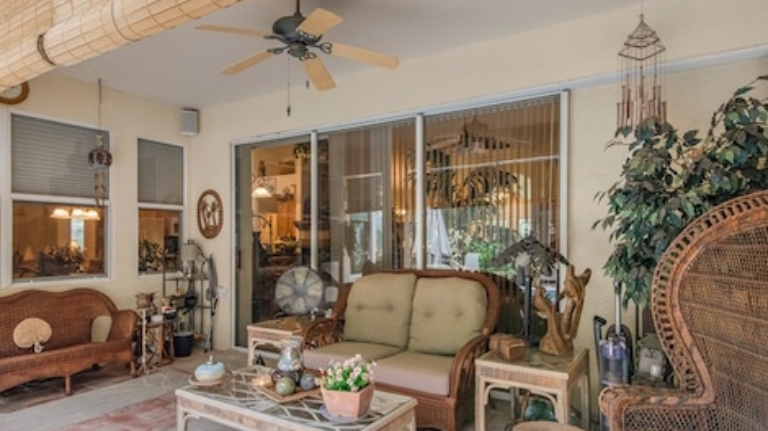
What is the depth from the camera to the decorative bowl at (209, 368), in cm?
283.3
